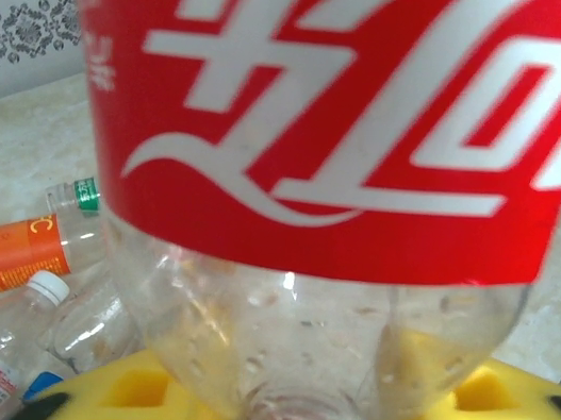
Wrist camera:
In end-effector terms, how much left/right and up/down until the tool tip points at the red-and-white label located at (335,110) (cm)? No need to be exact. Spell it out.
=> Zero centimetres right, six centimetres up.
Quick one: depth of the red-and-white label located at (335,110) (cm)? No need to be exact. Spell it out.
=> Five centimetres.
